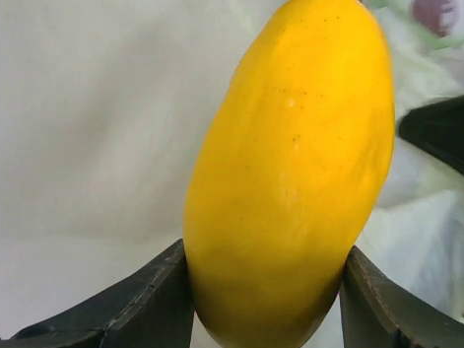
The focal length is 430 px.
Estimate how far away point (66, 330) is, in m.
0.073
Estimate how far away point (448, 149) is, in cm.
20.0
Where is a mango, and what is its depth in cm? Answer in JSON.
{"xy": [291, 158], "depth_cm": 10.4}
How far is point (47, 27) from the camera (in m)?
0.215
